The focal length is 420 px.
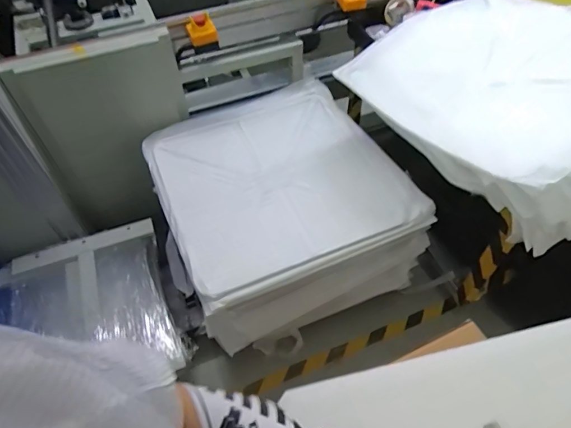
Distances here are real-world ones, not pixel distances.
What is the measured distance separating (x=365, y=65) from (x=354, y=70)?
1.48 inches

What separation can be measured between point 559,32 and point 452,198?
0.907 meters

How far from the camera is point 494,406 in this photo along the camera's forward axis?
25.87 inches

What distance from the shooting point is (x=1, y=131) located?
1.451m

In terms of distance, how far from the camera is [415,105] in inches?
51.17

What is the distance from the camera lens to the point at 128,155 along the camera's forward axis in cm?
170.3

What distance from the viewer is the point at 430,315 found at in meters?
1.621

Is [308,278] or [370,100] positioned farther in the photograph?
[370,100]

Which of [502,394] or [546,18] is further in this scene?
[546,18]

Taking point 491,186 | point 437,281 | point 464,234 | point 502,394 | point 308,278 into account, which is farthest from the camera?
point 464,234

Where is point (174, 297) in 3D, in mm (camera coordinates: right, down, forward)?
(-426, 320, 1609)

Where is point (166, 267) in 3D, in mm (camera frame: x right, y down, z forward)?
(-455, 207, 1614)

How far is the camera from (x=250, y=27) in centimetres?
151.4

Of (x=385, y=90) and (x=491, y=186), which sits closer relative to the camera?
(x=491, y=186)

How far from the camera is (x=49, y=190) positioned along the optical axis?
66.37 inches

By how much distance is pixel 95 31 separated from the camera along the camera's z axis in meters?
1.667

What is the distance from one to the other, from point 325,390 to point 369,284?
0.713 m

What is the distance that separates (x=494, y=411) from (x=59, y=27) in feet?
7.046

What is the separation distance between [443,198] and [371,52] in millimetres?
1061

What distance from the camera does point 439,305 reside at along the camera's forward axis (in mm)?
1627

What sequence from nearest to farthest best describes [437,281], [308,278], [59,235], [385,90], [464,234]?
[308,278]
[385,90]
[437,281]
[59,235]
[464,234]

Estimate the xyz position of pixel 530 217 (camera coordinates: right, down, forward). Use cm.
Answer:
(55.4, 0.8, 95.2)

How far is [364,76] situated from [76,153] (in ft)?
3.700
